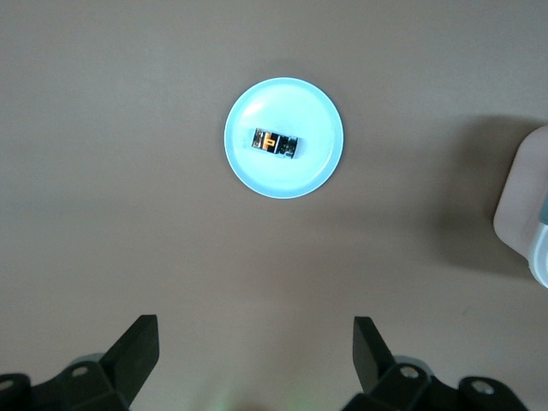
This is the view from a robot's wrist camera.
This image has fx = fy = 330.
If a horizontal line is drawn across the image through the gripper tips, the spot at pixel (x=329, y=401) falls below it.
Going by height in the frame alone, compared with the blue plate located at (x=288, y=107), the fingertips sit lower.
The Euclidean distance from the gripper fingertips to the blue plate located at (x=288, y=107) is 16.3 inches.
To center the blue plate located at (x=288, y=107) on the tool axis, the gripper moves 1.1 inches to the right and 7.4 inches up.
